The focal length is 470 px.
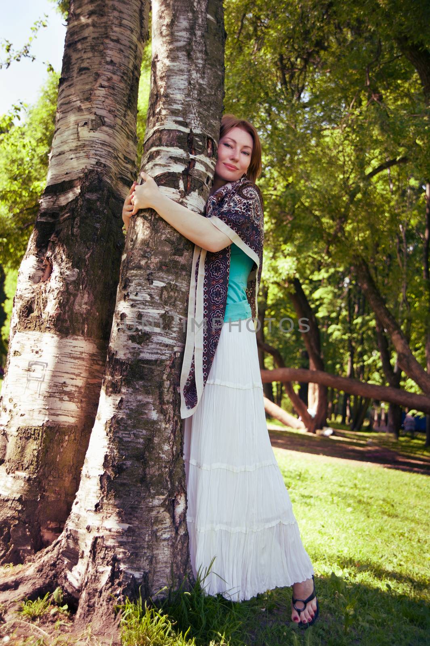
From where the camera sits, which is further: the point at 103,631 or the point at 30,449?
the point at 30,449

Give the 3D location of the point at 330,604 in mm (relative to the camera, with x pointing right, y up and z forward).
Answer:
(630, -1542, 2598)

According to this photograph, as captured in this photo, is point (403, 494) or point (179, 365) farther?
point (403, 494)

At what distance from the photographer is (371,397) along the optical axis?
32.6ft

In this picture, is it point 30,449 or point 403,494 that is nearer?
point 30,449

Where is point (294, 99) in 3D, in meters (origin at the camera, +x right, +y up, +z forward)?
(1.52, 4.26, 9.02)

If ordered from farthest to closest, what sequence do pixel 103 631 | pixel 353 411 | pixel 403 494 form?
pixel 353 411, pixel 403 494, pixel 103 631

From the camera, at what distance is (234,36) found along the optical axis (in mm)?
9688

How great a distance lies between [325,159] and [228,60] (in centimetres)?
266

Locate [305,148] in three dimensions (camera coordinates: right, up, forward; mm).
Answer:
(1677, 3217, 8758)

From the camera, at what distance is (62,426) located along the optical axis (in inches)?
92.7

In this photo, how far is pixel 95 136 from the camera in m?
2.62

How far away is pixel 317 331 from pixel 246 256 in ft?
43.0

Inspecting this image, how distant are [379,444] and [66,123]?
561 inches

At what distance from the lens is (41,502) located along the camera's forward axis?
7.48ft

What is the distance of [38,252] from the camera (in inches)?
99.1

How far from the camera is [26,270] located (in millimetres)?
2527

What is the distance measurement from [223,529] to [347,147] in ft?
28.6

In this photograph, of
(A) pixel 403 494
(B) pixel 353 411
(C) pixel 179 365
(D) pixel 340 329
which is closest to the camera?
(C) pixel 179 365

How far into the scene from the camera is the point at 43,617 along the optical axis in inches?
73.3

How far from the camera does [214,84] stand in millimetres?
2438

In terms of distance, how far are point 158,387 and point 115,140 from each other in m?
1.49

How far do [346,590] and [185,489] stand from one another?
1442 mm
